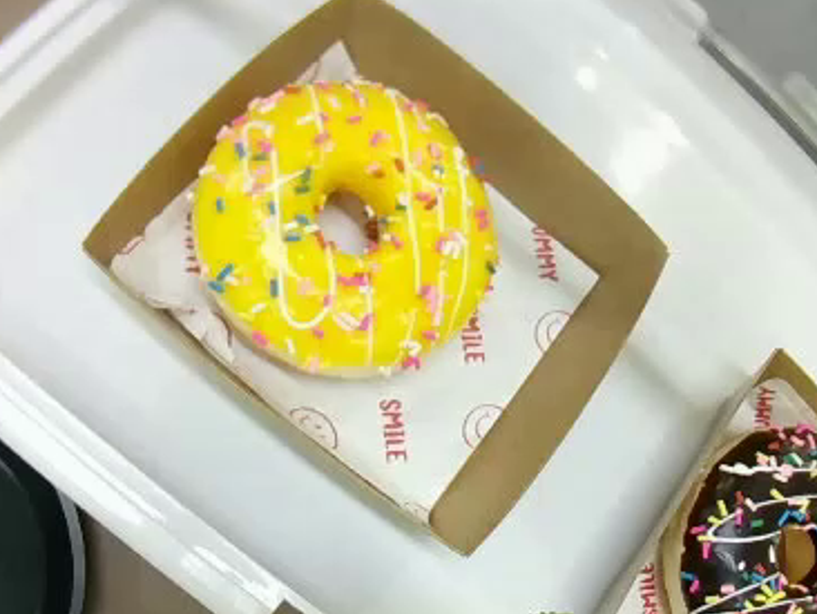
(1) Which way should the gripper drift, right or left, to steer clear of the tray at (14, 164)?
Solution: right
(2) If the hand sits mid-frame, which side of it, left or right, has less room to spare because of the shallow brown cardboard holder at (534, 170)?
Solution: right
